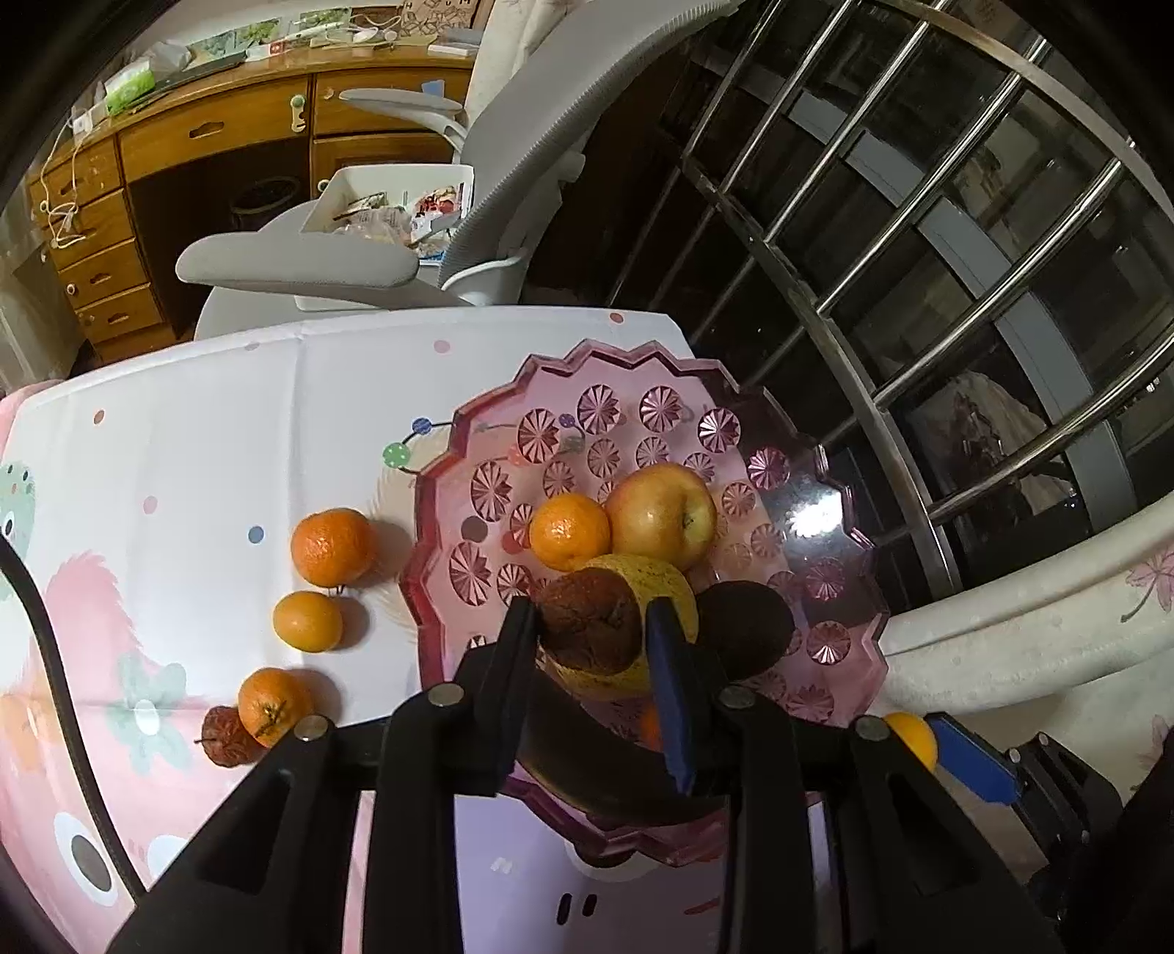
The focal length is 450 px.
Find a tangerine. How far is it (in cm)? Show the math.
Pixel: (569, 533)
Edge pixels: (532, 552), (605, 510)
Size in pixels = √((605 - 532)² + (552 - 510)²) = 84 px
Actual size ≈ 4.1 cm
Distance = focal length · actual size / size in pixels = 450 · 4.1 / 84 = 22.0 cm
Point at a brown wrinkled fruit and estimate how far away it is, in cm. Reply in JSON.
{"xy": [588, 632], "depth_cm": 11.1}
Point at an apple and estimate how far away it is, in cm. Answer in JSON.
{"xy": [660, 514], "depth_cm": 22.1}
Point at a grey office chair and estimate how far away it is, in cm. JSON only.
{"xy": [520, 135], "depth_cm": 33.7}
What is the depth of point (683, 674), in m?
0.085
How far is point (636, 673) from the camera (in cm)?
17.5
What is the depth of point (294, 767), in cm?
5.4
